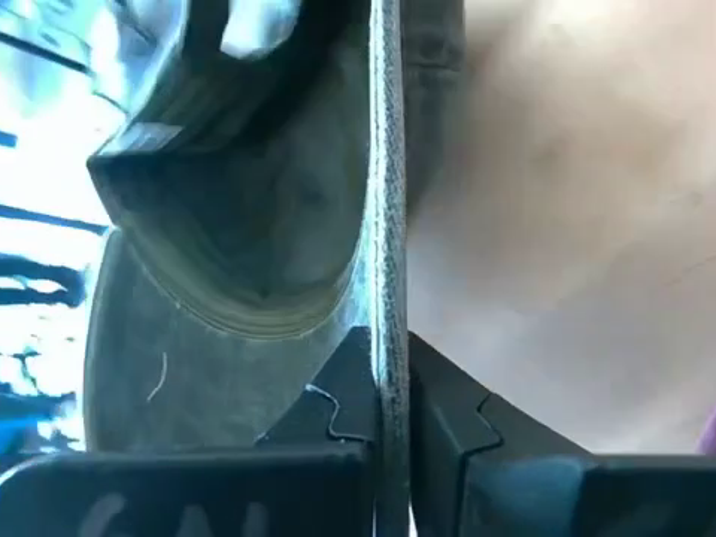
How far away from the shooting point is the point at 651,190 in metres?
0.149

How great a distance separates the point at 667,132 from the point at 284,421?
0.148 metres

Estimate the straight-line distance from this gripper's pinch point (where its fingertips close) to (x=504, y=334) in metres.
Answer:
0.079

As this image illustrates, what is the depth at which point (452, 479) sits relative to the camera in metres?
0.064

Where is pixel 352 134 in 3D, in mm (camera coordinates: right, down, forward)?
(-2, -59, 213)

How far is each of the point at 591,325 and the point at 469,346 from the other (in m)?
0.045

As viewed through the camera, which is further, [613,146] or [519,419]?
[613,146]

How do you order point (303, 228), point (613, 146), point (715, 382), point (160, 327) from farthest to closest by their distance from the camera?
point (303, 228) → point (160, 327) → point (613, 146) → point (715, 382)

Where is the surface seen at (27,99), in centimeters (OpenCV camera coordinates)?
(-158.8, -81.3, 227.9)

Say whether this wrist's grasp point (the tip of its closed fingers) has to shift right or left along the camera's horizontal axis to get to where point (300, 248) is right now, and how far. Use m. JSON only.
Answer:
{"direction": "left", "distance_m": 0.035}

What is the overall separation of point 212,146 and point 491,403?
19.6cm

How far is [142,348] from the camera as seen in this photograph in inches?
7.15

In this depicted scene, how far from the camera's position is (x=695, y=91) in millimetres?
145

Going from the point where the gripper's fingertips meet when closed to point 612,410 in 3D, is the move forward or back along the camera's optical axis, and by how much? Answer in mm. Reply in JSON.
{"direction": "forward", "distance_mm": 38}

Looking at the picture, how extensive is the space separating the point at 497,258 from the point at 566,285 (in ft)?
0.090

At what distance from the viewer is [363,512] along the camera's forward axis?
36 mm

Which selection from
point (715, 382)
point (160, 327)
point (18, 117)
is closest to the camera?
point (715, 382)

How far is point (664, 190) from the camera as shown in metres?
0.147

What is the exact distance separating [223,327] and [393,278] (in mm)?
128

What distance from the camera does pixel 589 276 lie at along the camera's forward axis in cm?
15.8

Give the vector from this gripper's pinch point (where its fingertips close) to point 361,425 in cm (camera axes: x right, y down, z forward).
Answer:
(-0.8, 0.1, -4.6)

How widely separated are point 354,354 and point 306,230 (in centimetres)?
13.8

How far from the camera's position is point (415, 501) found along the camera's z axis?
0.266 feet

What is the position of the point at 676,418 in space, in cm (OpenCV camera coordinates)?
(9.0, 4.2, 13.6)

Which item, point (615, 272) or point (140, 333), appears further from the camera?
point (140, 333)

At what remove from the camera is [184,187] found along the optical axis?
0.718ft
